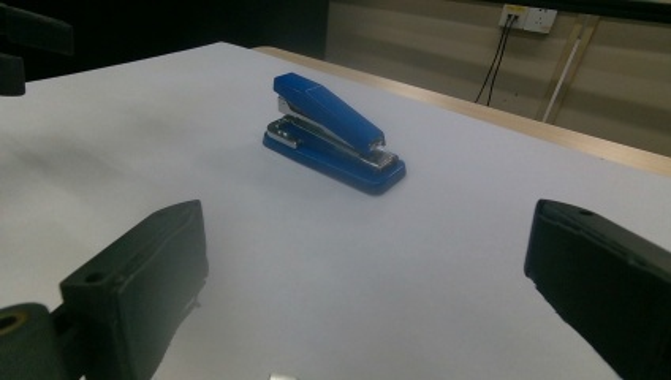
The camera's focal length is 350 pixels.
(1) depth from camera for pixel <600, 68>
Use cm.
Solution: 115.7cm.
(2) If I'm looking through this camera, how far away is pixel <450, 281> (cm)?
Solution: 20.3cm.
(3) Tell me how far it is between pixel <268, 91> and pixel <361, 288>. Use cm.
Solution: 31.6cm.
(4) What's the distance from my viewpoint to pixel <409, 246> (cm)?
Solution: 22.5cm.
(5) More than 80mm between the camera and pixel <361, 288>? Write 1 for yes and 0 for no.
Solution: 1
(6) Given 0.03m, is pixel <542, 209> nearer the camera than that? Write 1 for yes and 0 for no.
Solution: 0
